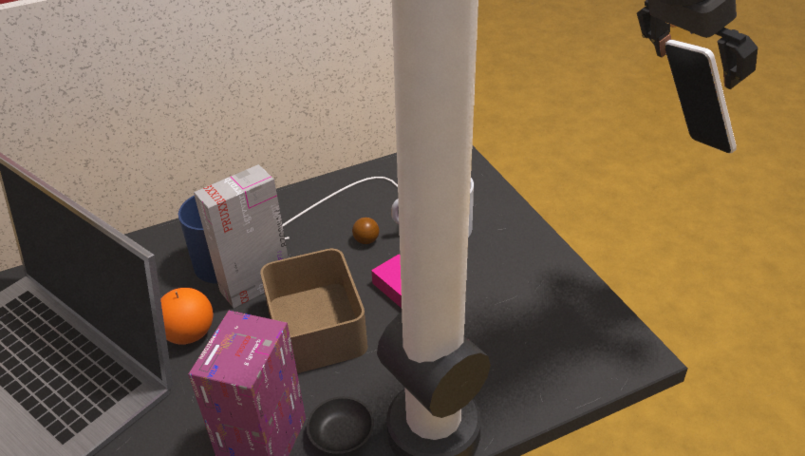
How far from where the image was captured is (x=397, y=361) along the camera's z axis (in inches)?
31.13

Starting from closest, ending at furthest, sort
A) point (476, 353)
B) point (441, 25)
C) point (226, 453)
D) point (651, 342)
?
point (441, 25) < point (476, 353) < point (226, 453) < point (651, 342)

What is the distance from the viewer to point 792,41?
3201 mm

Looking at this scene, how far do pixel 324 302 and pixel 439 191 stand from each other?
471mm

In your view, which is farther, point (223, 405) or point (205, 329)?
point (205, 329)

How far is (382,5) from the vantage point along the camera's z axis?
1.41 metres

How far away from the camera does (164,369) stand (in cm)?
92.6

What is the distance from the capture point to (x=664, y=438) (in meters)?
1.79

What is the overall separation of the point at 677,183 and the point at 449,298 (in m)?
2.00

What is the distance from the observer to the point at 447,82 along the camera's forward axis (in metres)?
0.56

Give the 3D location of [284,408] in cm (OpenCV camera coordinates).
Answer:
(-12.9, 19.6, 84.2)

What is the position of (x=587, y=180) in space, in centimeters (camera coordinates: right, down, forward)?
(60.6, -15.4, 253.7)

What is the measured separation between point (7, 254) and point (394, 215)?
737 millimetres

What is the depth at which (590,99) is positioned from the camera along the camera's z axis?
2915 mm

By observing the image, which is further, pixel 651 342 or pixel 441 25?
pixel 651 342

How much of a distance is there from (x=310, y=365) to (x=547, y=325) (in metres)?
0.31

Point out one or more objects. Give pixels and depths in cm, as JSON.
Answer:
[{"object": "laptop", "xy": [75, 327], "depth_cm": 102.8}]

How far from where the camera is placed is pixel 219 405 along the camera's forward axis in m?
0.78
